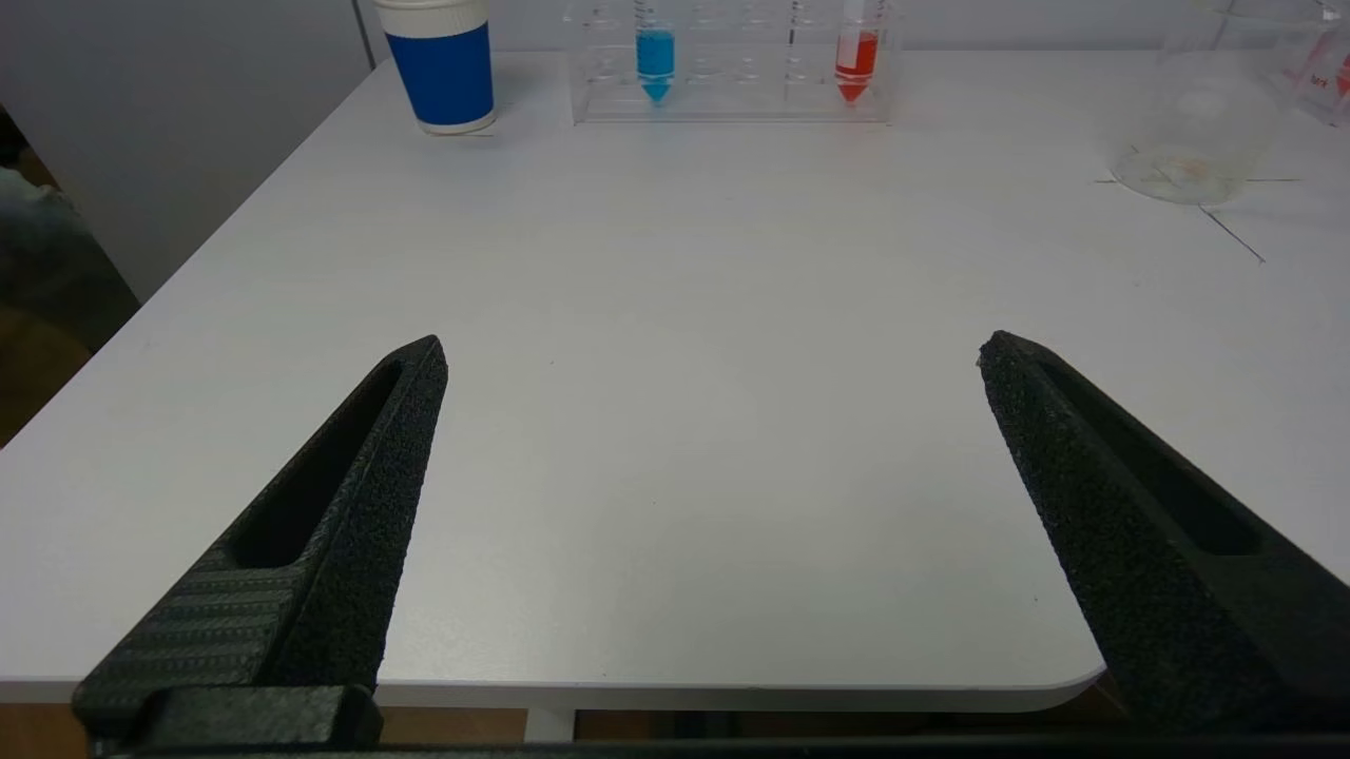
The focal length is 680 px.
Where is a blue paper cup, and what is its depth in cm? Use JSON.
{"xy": [457, 72], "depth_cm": 48.3}
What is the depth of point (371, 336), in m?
0.335
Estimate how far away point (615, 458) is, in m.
0.276
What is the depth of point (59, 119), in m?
0.760
